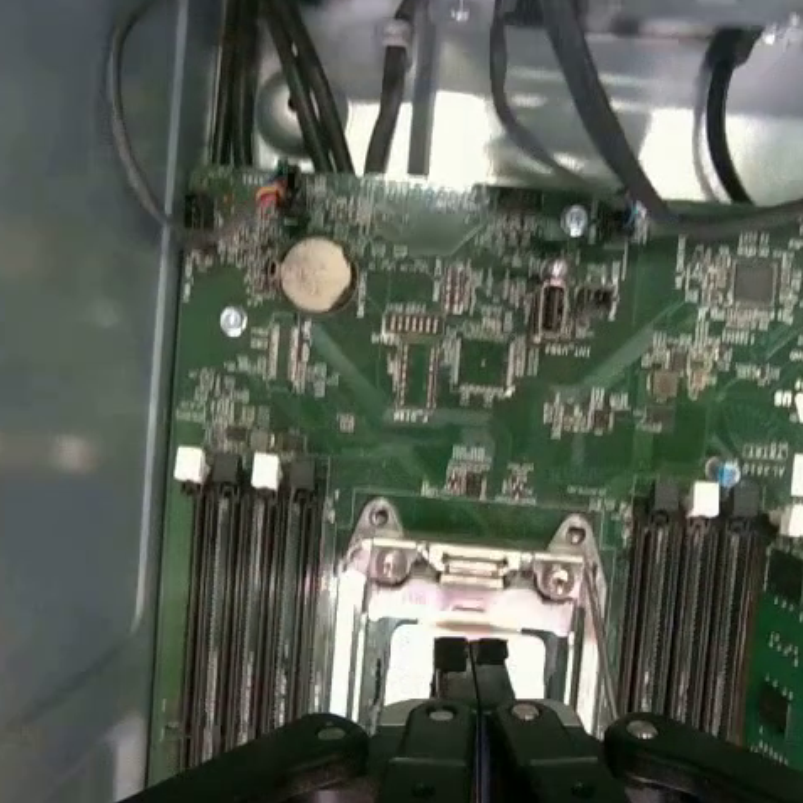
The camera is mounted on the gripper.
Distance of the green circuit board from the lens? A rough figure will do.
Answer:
0.19 m
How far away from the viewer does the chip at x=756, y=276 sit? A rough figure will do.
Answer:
0.19 m
